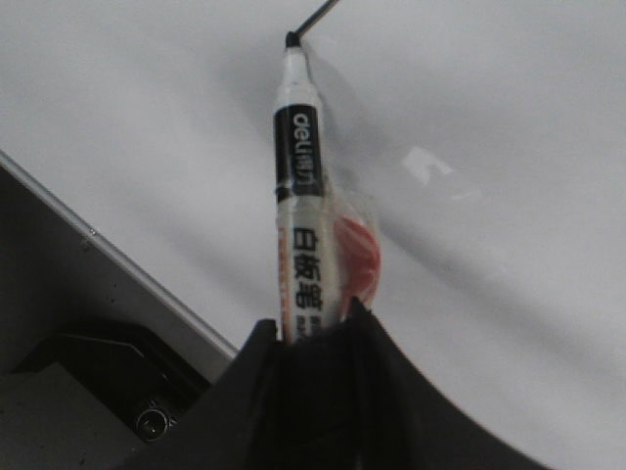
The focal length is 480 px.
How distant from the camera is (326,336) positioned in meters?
0.10

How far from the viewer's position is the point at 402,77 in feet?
0.47

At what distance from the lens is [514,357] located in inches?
7.21

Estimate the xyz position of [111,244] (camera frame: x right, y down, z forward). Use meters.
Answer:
(-0.140, 0.014, 0.341)

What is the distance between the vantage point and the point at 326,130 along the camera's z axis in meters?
0.17

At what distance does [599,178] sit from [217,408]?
11.2 cm

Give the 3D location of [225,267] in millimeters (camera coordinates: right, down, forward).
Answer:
(-47, 25, 270)

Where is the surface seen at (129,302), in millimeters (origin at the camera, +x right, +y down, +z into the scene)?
(-392, 170, 1051)

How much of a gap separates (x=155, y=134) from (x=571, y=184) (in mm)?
179

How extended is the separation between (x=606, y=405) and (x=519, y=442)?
5.3 centimetres

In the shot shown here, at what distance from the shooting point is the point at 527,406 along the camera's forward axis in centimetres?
19.5

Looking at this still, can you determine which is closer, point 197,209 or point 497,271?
point 497,271

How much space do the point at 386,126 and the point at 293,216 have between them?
5.4 cm

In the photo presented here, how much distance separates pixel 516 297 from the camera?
166 millimetres

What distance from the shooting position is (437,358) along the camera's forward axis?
8.28 inches

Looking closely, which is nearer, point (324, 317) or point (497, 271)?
point (324, 317)

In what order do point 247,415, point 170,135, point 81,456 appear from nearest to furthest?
point 247,415
point 170,135
point 81,456

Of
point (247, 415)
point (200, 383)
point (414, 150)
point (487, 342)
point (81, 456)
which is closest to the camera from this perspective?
point (247, 415)

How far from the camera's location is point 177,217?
0.27 meters

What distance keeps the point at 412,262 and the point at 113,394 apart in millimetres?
835

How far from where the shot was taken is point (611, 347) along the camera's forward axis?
0.16 meters

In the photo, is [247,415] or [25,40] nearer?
[247,415]

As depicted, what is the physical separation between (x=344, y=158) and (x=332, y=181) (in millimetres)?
14
